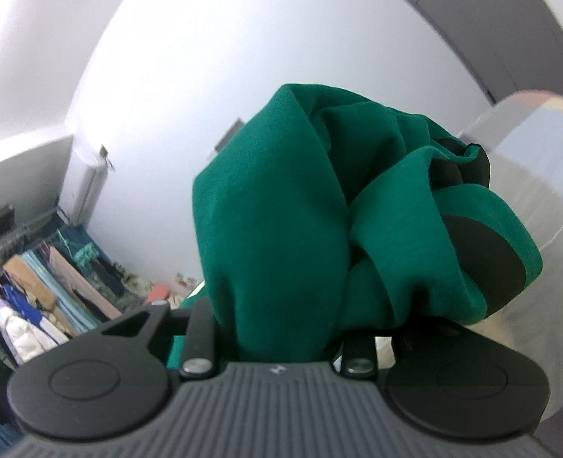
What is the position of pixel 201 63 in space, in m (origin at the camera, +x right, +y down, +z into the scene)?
(-0.507, -1.044, 1.481)

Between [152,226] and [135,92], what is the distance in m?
1.04

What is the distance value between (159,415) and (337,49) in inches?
67.76

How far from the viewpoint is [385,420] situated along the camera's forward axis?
41 mm

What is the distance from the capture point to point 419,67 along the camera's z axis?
1.29 m

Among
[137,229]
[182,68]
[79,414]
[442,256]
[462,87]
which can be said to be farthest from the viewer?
[137,229]

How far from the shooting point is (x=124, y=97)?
1.62m

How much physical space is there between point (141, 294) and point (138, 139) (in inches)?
48.61

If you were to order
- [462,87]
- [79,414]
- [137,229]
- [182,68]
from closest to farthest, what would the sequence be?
[79,414]
[462,87]
[182,68]
[137,229]

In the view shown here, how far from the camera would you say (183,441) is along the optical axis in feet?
0.12

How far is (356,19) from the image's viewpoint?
1.23m

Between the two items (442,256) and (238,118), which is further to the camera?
(238,118)

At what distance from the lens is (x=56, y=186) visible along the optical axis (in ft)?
6.17

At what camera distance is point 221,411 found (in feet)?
0.14

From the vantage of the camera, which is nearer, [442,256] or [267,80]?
[442,256]

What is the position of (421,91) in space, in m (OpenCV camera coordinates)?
(0.841, -0.813, 1.357)

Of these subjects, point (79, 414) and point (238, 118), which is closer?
point (79, 414)

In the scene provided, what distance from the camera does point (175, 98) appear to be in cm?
159.9

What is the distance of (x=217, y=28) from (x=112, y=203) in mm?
1607

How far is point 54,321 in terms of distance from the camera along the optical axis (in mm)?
1218

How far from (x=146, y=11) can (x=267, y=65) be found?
1.02 meters

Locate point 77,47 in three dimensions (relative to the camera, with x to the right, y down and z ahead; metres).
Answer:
(-1.486, -1.311, 1.275)

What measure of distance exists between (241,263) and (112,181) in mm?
2340
